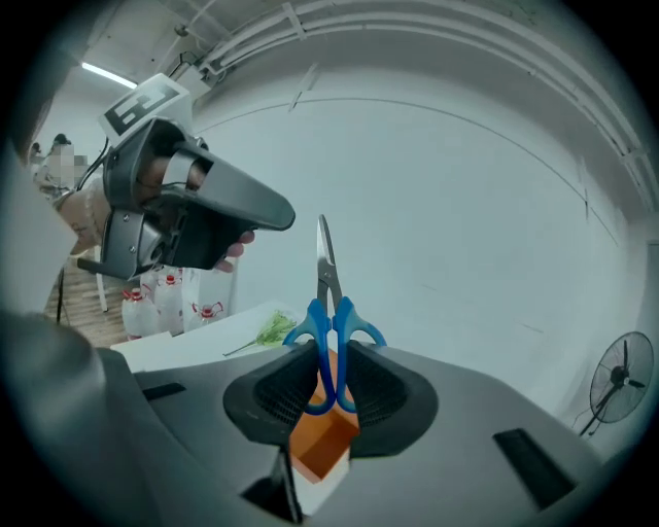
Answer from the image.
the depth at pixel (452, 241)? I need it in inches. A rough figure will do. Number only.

25

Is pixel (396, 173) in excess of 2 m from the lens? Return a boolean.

False

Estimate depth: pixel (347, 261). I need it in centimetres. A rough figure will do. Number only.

81

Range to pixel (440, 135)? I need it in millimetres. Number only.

625

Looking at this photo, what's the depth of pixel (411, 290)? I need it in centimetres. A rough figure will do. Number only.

71

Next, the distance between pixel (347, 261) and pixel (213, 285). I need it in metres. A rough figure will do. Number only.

0.87

